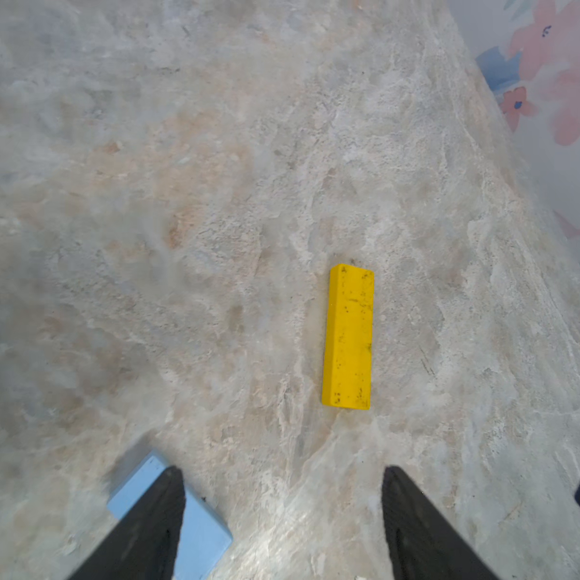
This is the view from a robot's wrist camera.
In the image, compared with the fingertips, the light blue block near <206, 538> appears lower.
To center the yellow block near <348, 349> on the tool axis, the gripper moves 42 millimeters to the right and 41 millimeters down.
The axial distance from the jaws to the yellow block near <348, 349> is 117 millimeters.
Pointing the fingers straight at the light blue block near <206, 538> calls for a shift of 40 millimeters to the left and 90 millimeters down.
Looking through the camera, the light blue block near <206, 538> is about 165 millimeters away.
